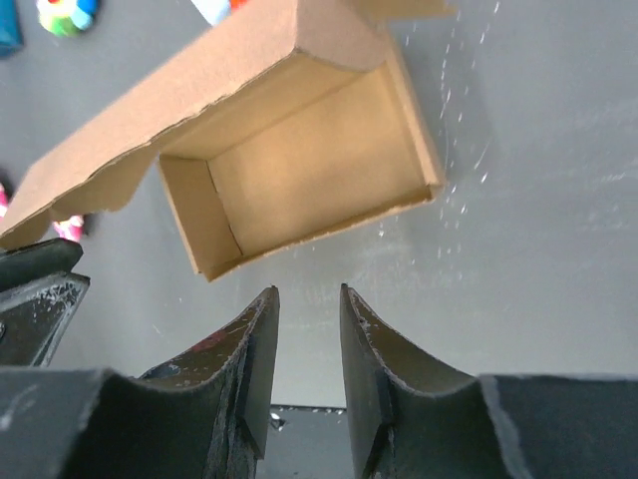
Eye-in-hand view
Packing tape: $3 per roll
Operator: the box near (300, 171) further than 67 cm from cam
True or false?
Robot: false
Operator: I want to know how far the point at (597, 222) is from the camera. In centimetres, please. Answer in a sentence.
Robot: Seen from the camera, the point at (597, 222) lies at a depth of 21.9 cm.
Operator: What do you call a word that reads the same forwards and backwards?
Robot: A palindrome
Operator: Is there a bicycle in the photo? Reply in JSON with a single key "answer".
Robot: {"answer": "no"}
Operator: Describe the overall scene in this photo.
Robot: An open, empty brown box with its flaps spread rests on a scuffed grey surface. Two dark gripper fingers reach in from the bottom edge, and another dark object pokes in from the left. A few small, brightly coloured items are partly visible around the upper left.
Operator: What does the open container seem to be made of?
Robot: Brown cardboard
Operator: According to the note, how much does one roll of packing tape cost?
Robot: $3
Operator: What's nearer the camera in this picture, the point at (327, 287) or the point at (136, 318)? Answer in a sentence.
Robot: From the camera's viewpoint, the closer of the point at (327, 287) and the point at (136, 318) is the point at (327, 287).
